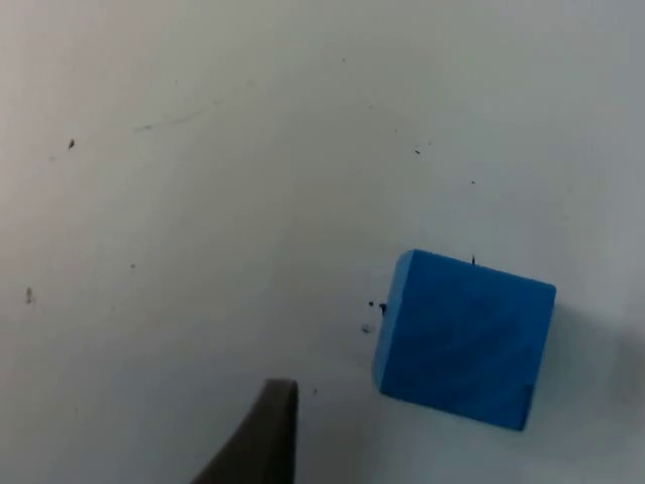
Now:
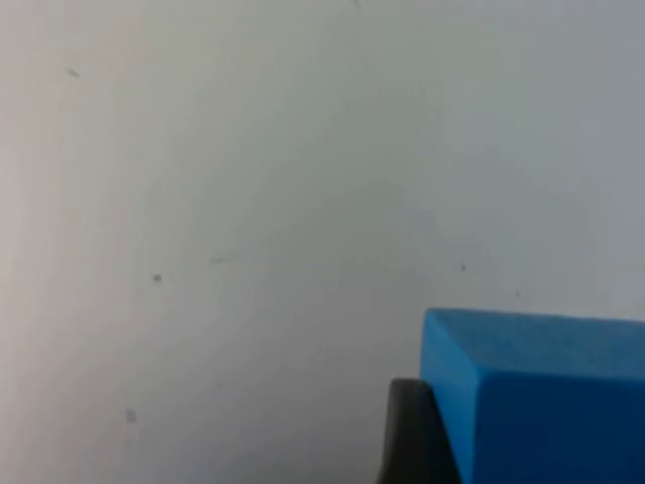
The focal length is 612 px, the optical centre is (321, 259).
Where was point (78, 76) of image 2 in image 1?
out of view
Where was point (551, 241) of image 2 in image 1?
[517, 150]
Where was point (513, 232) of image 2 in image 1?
[478, 138]
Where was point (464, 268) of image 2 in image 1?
[424, 174]
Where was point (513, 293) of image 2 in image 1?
[472, 203]
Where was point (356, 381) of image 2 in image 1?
[304, 284]
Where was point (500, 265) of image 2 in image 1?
[461, 173]
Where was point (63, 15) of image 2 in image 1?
out of view
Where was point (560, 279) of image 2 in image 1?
[522, 191]
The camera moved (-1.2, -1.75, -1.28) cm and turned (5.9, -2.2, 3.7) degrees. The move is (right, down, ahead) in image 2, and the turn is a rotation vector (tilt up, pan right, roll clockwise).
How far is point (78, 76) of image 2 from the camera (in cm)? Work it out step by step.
Same point in image 1: out of view, so can't triangulate
Depth by eye ≈ 31.3 cm
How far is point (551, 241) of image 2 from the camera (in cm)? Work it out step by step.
Same point in image 1: (517, 150)
Lens distortion: small
Without the rotation = (517, 150) rotated by (-5.9, 2.2, -3.7) degrees = (535, 200)
Disparity in y = 200 − 241 = -41 px
Pixels from centre = 200 − 259 = -59 px
Depth = (focal length × move down − pixels from centre × move ahead) / disparity = (612 × (-1.75) − (-59) × (-1.28)) / (-41) = (-1071 − 75.52) / (-41) = -1146.52 / (-41) = 28.0 cm
